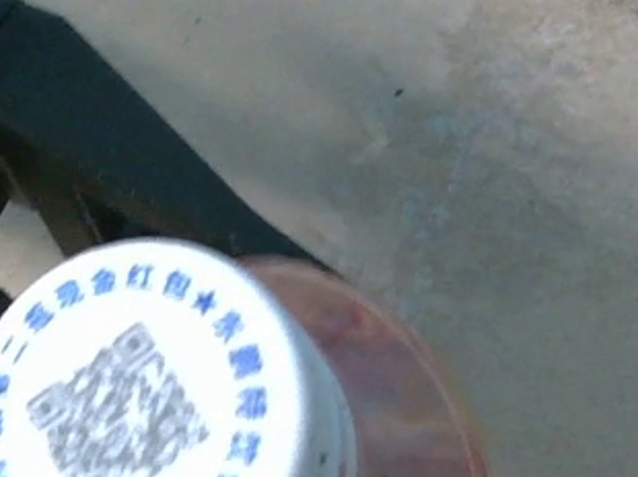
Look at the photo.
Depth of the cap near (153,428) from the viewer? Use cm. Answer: 6.2 cm
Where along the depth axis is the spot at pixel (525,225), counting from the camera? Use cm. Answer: 26.3 cm
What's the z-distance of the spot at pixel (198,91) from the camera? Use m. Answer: 0.291 m
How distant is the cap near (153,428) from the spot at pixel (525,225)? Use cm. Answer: 21.6 cm
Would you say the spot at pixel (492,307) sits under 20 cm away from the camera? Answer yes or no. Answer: No
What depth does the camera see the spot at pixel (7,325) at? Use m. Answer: 0.068 m
